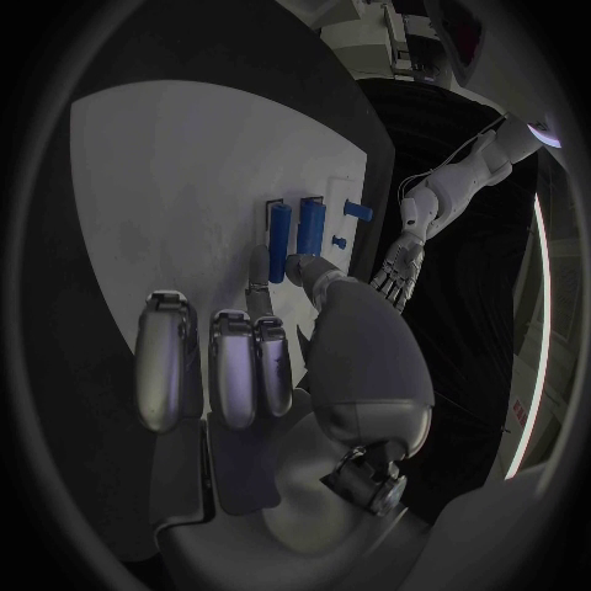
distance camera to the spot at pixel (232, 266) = 13 cm
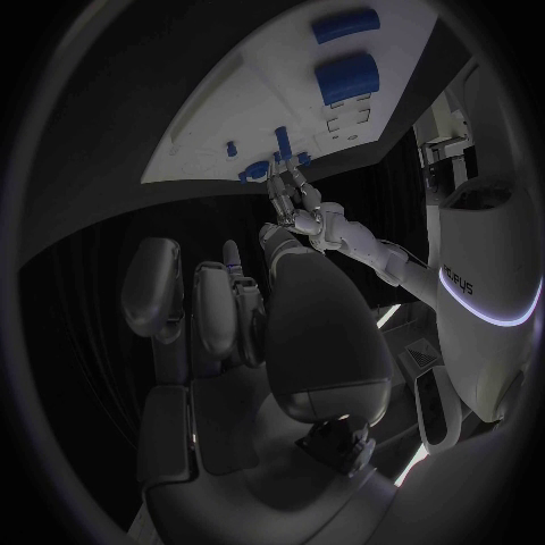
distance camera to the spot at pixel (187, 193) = 34 cm
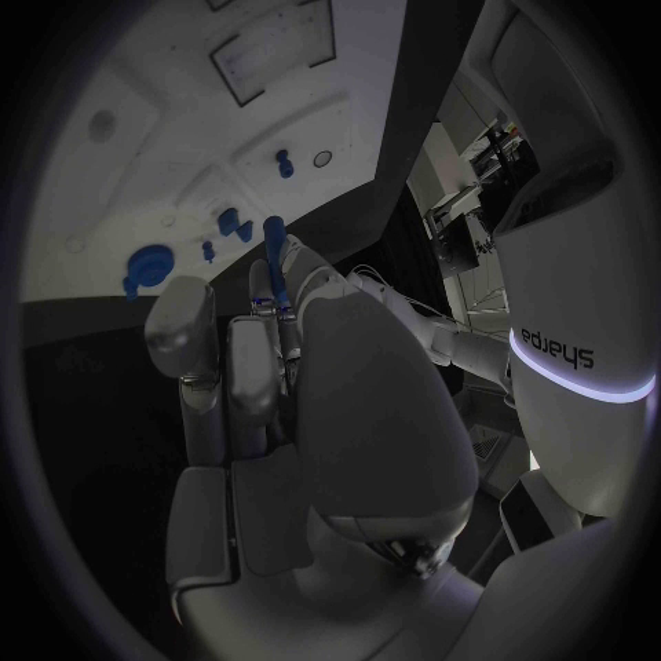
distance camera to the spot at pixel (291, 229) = 30 cm
